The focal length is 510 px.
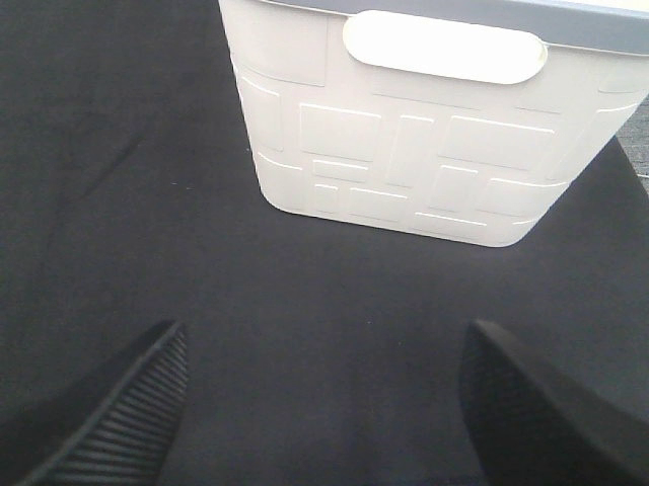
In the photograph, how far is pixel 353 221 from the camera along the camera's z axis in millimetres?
388

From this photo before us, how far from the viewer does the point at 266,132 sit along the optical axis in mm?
314

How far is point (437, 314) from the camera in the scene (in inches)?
13.89

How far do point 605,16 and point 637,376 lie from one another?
0.791 feet

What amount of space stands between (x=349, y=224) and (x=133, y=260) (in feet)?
0.529

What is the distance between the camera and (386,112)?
0.909 feet

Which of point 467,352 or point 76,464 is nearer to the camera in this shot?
point 76,464

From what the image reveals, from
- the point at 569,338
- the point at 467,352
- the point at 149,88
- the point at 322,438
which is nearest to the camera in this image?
the point at 467,352

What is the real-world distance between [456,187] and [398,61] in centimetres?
11.3

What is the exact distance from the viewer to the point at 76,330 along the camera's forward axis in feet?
1.104

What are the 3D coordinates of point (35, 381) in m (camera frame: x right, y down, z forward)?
(-0.179, 0.096, 0.317)

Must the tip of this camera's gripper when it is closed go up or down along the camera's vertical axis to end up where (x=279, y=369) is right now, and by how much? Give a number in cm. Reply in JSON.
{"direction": "down", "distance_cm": 6.1}

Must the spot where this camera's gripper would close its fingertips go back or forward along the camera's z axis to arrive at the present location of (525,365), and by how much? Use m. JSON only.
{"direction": "back", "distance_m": 0.026}

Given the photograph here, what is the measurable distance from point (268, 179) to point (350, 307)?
0.108m

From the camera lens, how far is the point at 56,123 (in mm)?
440

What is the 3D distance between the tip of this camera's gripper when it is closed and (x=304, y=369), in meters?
0.216

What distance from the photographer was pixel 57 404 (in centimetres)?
8.0

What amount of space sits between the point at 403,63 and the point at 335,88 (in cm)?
4.1

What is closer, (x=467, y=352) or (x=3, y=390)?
(x=467, y=352)

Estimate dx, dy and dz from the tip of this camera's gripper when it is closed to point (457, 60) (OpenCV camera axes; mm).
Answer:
(61, -108, 115)

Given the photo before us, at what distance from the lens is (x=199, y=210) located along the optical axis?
15.56 inches

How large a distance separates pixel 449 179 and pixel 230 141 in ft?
0.666

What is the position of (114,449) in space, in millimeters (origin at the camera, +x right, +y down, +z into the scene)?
(-33, 35, 80)

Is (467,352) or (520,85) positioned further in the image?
(520,85)

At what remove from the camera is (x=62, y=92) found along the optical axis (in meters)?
0.461

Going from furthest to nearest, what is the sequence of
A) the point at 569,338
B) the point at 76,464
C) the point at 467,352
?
the point at 569,338
the point at 467,352
the point at 76,464

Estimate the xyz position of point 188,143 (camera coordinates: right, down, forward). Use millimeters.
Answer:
(-117, -70, 434)
